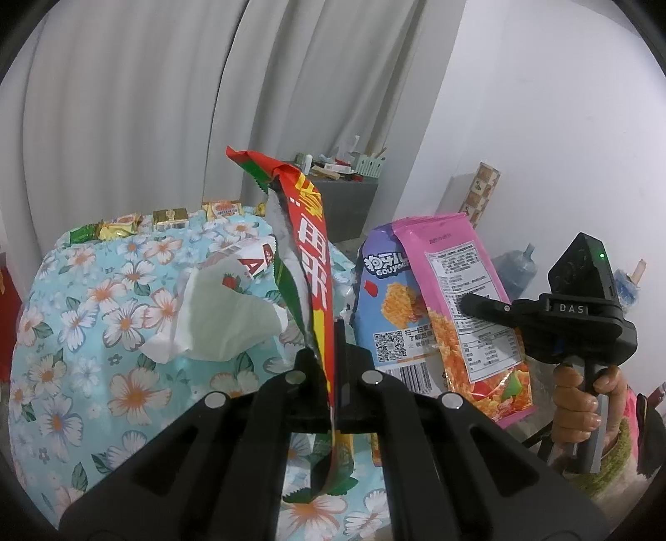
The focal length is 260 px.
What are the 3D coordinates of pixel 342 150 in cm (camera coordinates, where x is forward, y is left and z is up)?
(145.6, -6.0, 71.4)

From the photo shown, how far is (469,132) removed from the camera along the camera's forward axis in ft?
4.91

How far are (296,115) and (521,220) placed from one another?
1.56 meters

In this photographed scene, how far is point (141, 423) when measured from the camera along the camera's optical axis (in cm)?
14.7

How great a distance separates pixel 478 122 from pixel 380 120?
74.1 centimetres

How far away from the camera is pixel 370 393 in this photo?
0.248ft

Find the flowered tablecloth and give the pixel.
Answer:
(104, 333)

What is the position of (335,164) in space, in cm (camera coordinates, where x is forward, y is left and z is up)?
(139.0, -1.4, 58.7)

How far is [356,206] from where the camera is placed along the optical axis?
1.49 meters

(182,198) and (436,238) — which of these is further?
(182,198)

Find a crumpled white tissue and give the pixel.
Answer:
(221,316)

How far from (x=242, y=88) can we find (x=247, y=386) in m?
1.12

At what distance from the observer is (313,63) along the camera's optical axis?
984 millimetres

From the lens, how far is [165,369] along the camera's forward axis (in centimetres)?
20.5

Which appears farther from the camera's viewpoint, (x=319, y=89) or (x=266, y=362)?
(x=319, y=89)

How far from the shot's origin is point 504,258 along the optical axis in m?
1.45

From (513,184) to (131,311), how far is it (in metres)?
1.95

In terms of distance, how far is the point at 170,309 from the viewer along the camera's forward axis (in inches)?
10.51

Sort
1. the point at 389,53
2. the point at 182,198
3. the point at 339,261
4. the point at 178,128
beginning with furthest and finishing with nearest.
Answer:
the point at 389,53
the point at 182,198
the point at 178,128
the point at 339,261
